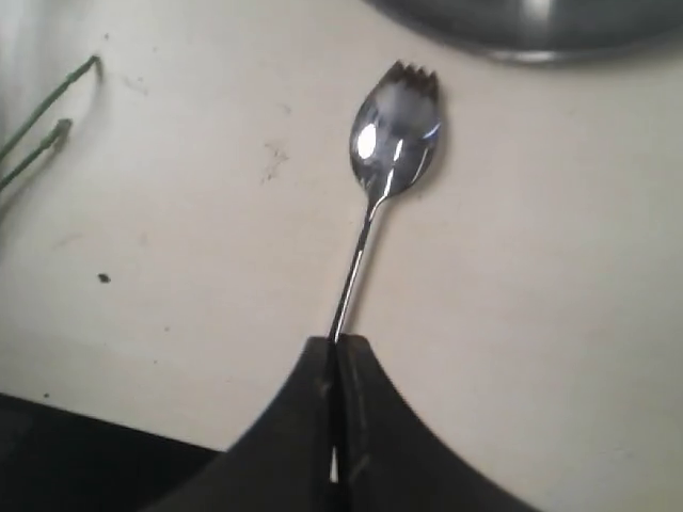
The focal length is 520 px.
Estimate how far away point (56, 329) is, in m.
0.291
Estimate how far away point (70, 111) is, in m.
0.270
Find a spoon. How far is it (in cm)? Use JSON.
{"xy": [395, 128], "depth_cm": 23.9}
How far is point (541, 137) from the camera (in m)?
0.242
